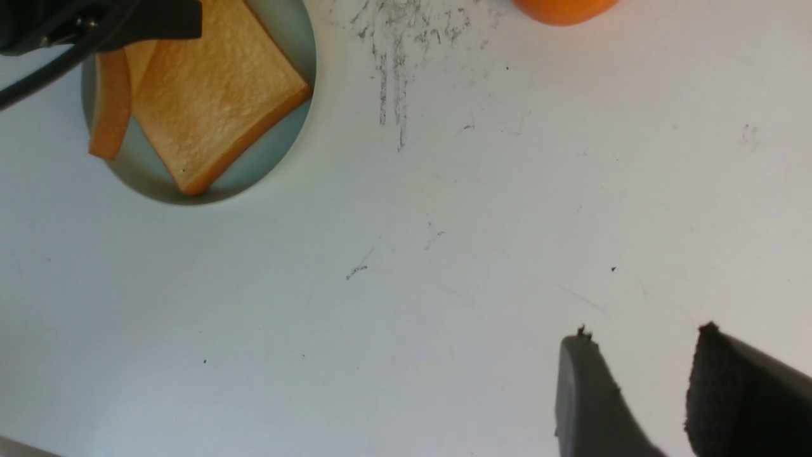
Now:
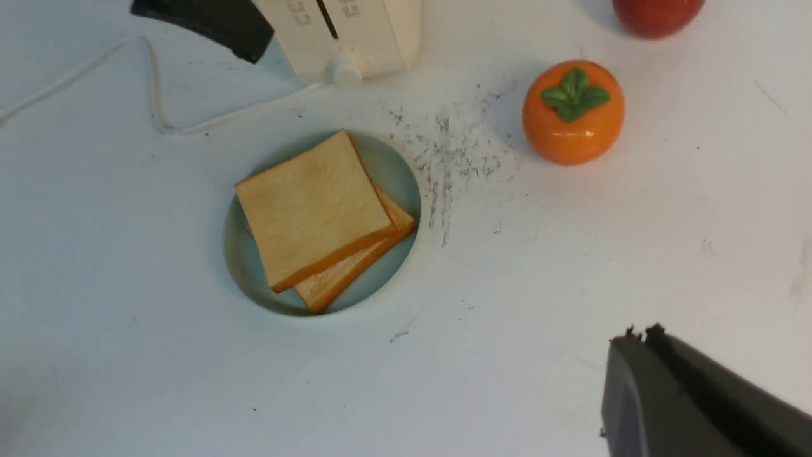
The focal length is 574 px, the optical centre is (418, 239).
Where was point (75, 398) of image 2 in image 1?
[9, 353]
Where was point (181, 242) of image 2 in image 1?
[75, 157]
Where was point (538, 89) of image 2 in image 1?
out of view
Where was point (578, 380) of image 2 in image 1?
[573, 319]
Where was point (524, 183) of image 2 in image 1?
[503, 51]
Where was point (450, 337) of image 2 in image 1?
[417, 271]
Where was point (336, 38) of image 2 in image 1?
out of view
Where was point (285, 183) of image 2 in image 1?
[179, 78]
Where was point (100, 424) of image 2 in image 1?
[42, 381]
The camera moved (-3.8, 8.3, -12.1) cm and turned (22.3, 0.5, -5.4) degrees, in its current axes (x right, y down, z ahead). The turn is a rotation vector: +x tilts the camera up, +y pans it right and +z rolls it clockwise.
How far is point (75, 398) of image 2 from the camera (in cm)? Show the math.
Match in image 1: (9, 353)
Lens distortion: small
With the camera's turn undone = (9, 353) rotated by (-22.3, -0.5, 5.4) degrees = (-87, 571)
Parallax in y = 571 − 398 = 173 px
Pixels from centre = 571 − 239 = 332 px
Depth = (focal length × move down − pixels from centre × move ahead) / parallax = (574 × 8.3 − 332 × (-12.1)) / 173 = (4764.2 − (-4017.2)) / 173 = 8781.4 / 173 = 50.8 cm
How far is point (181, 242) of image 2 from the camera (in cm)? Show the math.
Match in image 1: (75, 157)
Lens distortion: small
With the camera's turn undone = (75, 157) rotated by (-22.3, -0.5, 5.4) degrees = (63, 350)
Parallax in x = 63 − 181 = -118 px
Pixels from centre = 63 − 418 = -355 px
Depth = (focal length × move right − pixels from centre × move ahead) / parallax = (574 × (-3.8) − (-355) × (-12.1)) / (-118) = (-2181.2 − 4295.5) / (-118) = -6476.7 / (-118) = 54.9 cm
